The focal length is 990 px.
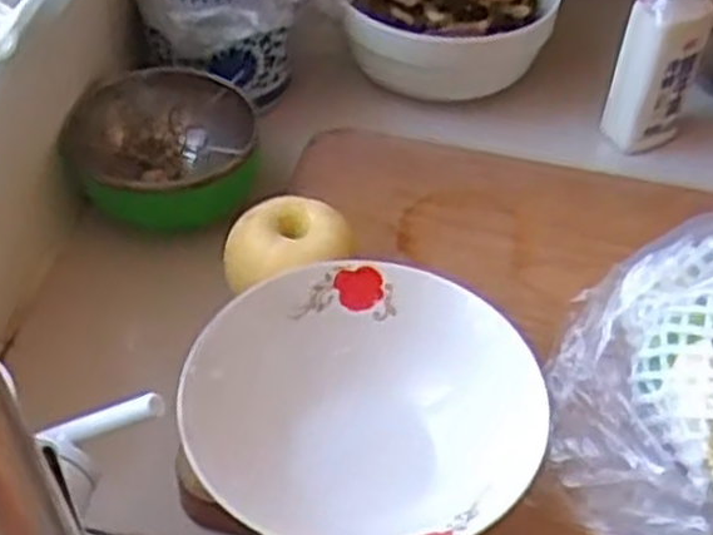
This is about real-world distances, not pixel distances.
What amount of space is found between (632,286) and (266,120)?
0.358m

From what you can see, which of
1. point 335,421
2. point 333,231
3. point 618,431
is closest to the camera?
point 618,431

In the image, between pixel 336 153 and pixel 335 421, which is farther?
pixel 336 153

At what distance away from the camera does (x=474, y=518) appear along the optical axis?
1.450 ft

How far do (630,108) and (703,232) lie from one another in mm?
251

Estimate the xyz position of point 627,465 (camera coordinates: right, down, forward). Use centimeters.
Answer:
(12.2, 8.9, 43.9)

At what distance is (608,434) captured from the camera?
0.448 m

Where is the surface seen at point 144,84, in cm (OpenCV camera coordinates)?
(-14.5, -12.5, 69.3)

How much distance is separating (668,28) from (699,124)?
10.6cm

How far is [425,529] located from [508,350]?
0.104 m

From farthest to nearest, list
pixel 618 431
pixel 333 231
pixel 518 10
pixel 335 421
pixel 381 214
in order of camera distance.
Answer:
1. pixel 518 10
2. pixel 381 214
3. pixel 333 231
4. pixel 335 421
5. pixel 618 431

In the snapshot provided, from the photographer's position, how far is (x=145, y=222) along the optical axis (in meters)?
0.651

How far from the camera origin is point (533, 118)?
0.764 metres

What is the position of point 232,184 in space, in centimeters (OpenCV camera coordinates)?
(-7.6, -5.1, 61.8)

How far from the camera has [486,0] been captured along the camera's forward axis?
74.9 cm

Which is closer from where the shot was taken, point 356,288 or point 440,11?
point 356,288

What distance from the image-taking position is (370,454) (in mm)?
490

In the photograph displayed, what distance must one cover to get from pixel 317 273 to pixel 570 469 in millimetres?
170

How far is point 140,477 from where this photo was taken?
1.796 ft

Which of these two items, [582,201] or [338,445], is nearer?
[338,445]

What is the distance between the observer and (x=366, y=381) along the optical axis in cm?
52.4

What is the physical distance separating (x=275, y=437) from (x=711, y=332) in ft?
0.694

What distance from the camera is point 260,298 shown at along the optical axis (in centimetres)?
52.5
